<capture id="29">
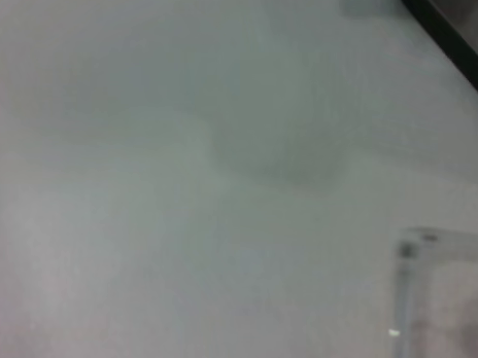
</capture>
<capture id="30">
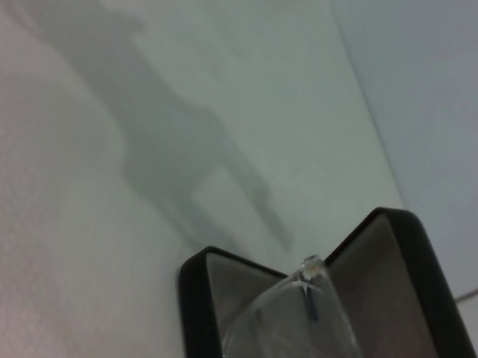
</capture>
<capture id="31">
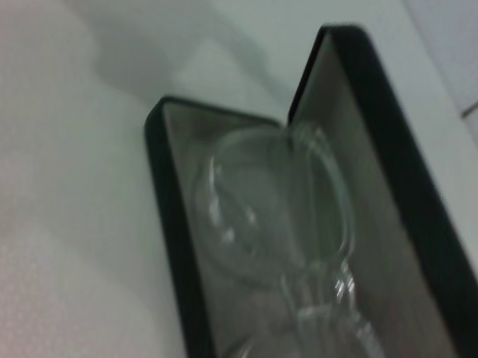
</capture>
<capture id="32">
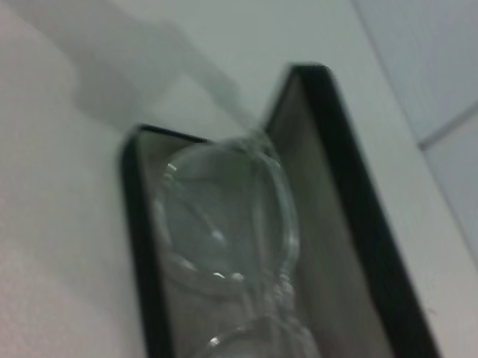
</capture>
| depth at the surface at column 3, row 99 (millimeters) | 274 |
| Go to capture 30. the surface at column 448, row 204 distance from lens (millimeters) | 486 |
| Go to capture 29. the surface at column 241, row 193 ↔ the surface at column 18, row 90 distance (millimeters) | 119 |
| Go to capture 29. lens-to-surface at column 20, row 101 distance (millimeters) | 288 |
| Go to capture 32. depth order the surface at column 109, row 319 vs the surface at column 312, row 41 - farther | surface at column 312, row 41 |
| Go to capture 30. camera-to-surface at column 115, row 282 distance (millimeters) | 227 |
